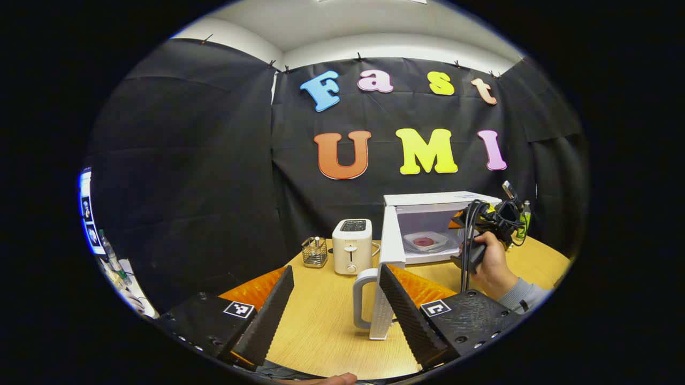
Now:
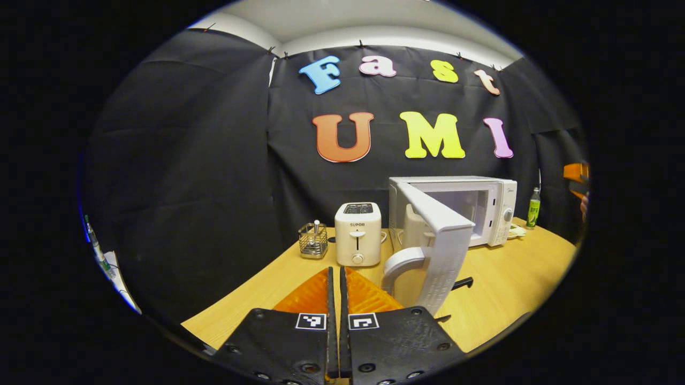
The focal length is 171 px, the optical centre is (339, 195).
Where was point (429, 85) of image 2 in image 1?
[426, 100]
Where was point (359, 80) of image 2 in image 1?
[358, 96]
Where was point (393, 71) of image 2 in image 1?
[390, 87]
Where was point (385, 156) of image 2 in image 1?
[382, 172]
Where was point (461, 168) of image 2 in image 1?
[453, 182]
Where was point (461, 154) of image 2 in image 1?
[454, 168]
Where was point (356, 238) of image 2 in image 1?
[350, 252]
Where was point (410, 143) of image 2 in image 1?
[405, 160]
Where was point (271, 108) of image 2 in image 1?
[274, 125]
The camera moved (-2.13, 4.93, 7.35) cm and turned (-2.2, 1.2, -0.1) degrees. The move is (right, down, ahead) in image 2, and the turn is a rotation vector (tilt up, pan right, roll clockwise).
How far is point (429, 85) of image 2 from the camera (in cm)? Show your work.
In image 1: (426, 100)
Lens distortion: too large to triangulate
Depth ≈ 69.3 cm
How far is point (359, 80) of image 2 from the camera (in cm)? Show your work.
In image 1: (358, 96)
Lens distortion: too large to triangulate
Depth ≈ 75.9 cm
